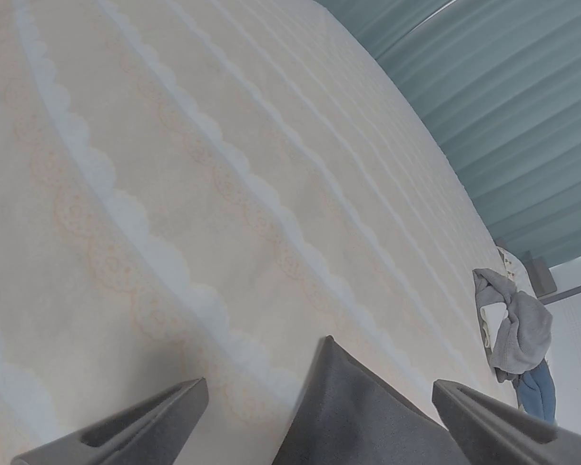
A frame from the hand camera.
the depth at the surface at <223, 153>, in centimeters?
15.7 cm.

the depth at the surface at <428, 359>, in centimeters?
19.6 cm.

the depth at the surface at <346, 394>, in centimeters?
11.6 cm.

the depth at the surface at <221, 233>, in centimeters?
13.1 cm.

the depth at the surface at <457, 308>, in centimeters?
29.7 cm.

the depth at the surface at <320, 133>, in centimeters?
25.0 cm.

